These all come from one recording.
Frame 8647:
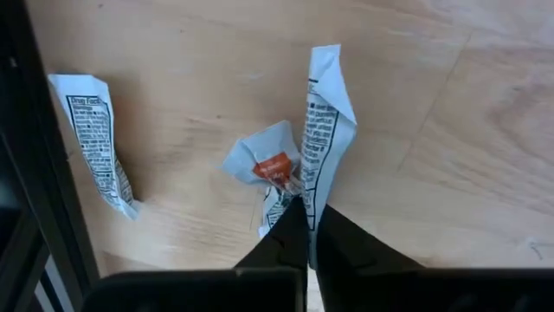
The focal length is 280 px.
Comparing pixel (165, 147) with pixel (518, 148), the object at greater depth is pixel (165, 147).
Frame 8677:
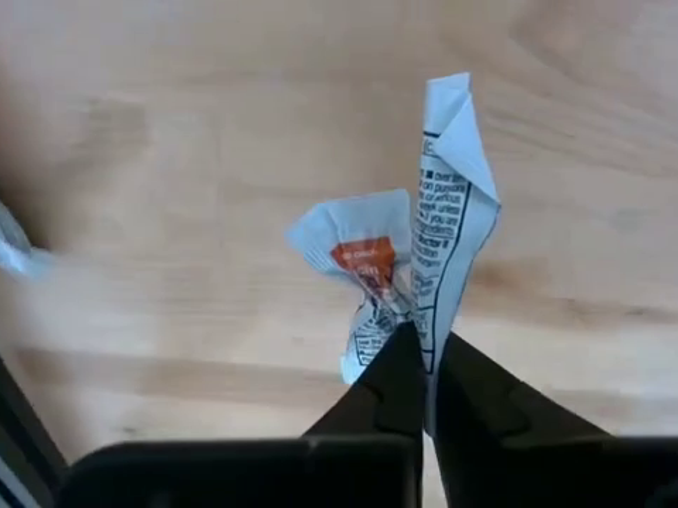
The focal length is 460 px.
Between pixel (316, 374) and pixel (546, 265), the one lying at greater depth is pixel (316, 374).
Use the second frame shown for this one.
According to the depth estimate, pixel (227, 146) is 10.8 centimetres from the camera.
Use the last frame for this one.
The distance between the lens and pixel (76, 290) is 14.2 centimetres.
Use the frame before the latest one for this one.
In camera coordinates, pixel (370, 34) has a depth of 7.2 centimetres.
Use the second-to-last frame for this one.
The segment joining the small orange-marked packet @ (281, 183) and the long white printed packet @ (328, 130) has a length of 2.7 centimetres.
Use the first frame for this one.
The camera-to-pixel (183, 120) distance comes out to 9.6 centimetres.
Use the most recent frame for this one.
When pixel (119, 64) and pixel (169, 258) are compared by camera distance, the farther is pixel (169, 258).
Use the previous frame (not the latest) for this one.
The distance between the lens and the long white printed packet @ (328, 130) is 7.7 centimetres.
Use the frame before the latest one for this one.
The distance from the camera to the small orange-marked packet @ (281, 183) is 9.4 centimetres.
